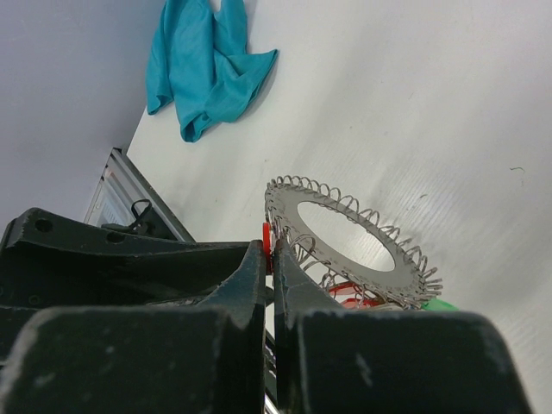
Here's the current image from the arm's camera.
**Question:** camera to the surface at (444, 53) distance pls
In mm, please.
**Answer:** Maybe 332 mm.

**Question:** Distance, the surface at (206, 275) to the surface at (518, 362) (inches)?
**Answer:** About 10.6 in.

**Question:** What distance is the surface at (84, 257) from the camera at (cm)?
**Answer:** I'd estimate 16.2 cm.

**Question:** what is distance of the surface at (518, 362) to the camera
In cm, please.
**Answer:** Close to 27.4 cm.

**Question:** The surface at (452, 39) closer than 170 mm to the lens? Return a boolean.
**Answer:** False

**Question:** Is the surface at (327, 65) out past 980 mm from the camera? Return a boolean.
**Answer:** False

